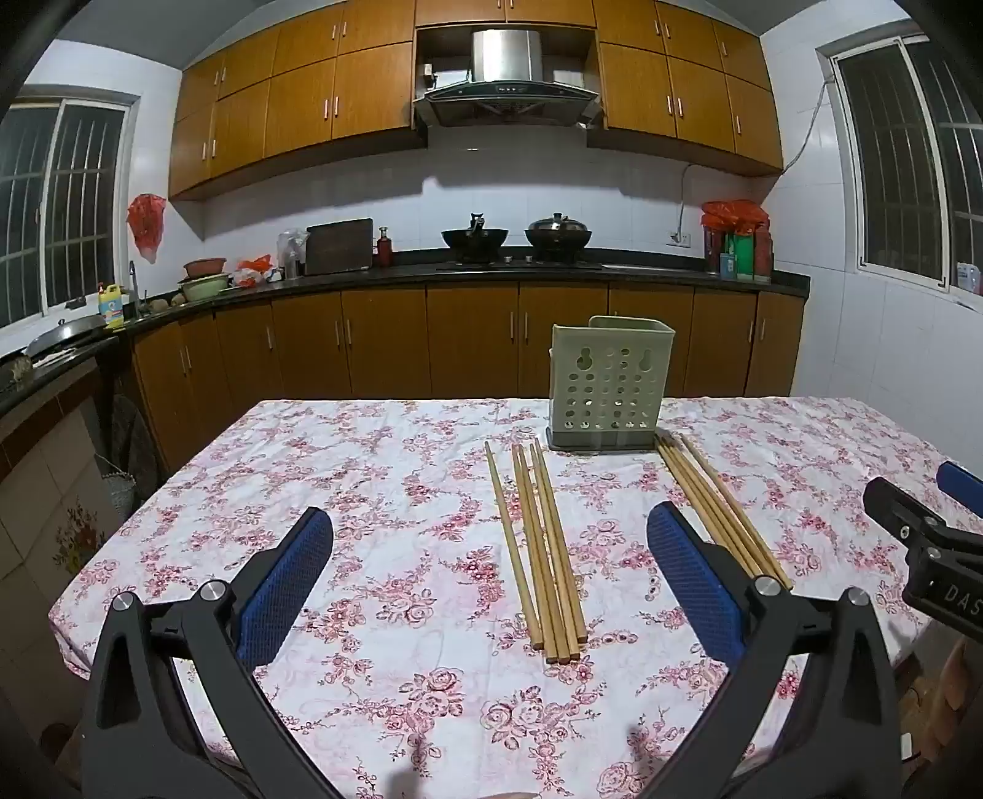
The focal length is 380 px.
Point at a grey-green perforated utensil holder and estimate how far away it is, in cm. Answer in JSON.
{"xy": [609, 367], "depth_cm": 39.0}
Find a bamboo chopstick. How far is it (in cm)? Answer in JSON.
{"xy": [499, 498], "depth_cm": 34.6}
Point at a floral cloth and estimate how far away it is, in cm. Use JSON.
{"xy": [407, 678], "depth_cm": 17.5}
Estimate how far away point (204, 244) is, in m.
1.918
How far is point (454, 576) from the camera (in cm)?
25.8
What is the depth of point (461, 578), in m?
0.257
